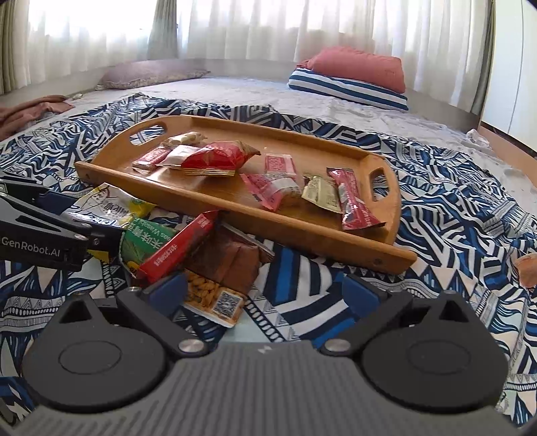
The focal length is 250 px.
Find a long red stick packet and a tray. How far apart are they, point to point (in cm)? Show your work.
Long red stick packet: pixel (172, 253), depth ≈ 13.2 cm
Tray: pixel (308, 227), depth ≈ 18.9 cm
Gap across the image ≈ 8.5 cm
Depth gap = 18.9 - 13.2 = 5.7 cm
Straight-line distance = sqrt(gap across the image^2 + depth gap^2) = sqrt(8.5^2 + 5.7^2) = 10.2 cm
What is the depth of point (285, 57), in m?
1.420
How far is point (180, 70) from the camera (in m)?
1.352
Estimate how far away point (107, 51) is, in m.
1.074
